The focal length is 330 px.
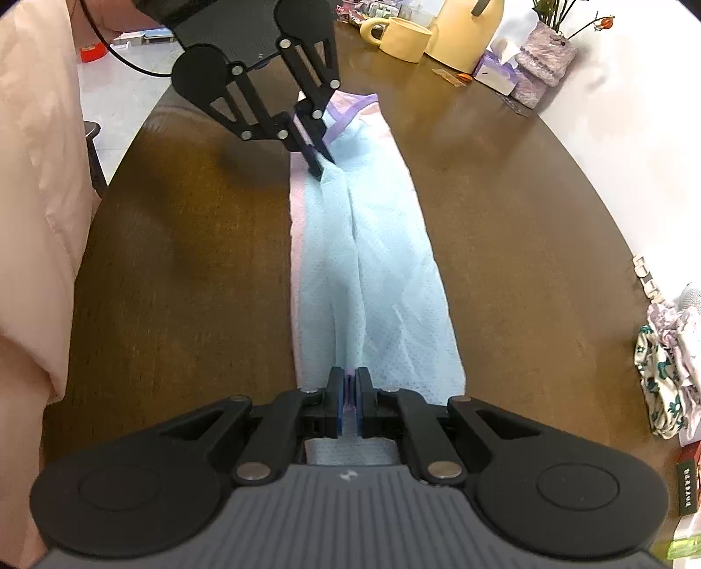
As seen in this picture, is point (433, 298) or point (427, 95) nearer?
point (433, 298)

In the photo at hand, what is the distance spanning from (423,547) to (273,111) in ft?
1.29

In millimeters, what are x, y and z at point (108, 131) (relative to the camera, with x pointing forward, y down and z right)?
(1191, -866, -1270)

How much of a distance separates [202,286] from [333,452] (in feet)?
0.45

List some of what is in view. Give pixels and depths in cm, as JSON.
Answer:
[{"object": "garment", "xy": [386, 272], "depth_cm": 23.5}, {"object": "yellow mug", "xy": [401, 37], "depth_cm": 49.2}]

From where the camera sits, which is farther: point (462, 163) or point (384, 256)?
point (462, 163)

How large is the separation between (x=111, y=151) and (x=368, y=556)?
1768 mm

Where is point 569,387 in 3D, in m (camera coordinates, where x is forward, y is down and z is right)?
(0.261, 0.088, 0.212)

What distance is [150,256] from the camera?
0.21 meters

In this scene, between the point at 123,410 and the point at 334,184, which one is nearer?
the point at 123,410

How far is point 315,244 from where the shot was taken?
0.23 m

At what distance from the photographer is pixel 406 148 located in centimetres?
35.6

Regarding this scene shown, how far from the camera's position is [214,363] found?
0.614ft

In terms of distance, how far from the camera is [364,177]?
279 mm

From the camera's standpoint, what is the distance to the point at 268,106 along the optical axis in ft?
1.07

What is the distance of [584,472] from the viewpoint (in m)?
0.05

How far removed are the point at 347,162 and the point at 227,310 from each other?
17.2 centimetres

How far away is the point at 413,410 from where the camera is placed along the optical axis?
8.4 cm
